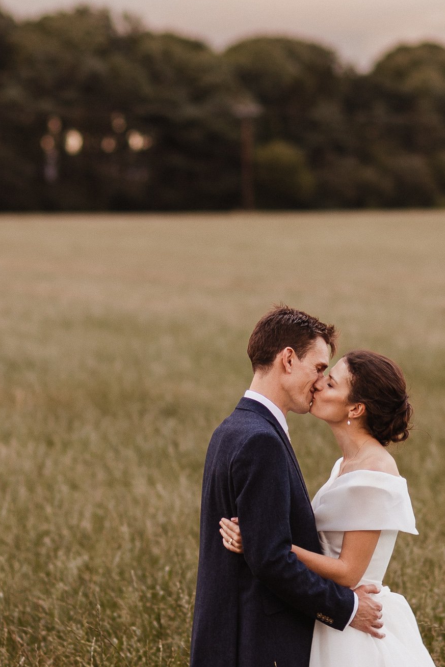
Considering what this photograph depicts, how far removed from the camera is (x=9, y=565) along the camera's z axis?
6.84m

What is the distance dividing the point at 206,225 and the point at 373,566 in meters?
71.2

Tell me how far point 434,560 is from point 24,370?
998cm

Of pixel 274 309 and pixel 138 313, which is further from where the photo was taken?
pixel 138 313

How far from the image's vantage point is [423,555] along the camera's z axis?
6666 millimetres

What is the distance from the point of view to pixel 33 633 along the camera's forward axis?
586 cm

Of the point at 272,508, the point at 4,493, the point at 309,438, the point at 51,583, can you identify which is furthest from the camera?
the point at 309,438

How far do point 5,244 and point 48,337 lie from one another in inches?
1380

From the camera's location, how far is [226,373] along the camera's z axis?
50.4ft

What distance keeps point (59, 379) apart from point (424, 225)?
61842 mm

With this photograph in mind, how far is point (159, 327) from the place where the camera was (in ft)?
70.4

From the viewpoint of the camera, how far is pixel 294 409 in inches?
151

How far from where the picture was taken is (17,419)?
11826mm

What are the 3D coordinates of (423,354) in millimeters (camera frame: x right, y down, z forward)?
(2779, 288, 17308)

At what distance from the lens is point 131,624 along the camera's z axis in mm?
5855

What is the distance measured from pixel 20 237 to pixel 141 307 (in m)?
35.2

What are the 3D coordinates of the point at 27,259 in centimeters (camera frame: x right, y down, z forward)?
(-669, -257, 4405)

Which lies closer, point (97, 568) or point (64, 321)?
point (97, 568)

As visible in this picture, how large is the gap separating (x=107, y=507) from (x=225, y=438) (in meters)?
4.17

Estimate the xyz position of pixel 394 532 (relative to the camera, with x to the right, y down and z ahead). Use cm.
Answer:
(52, 60, 385)

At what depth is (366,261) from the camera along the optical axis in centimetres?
4173

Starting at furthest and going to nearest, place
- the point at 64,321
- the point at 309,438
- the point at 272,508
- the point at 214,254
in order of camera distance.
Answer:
1. the point at 214,254
2. the point at 64,321
3. the point at 309,438
4. the point at 272,508

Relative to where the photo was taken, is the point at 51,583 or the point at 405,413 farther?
the point at 51,583
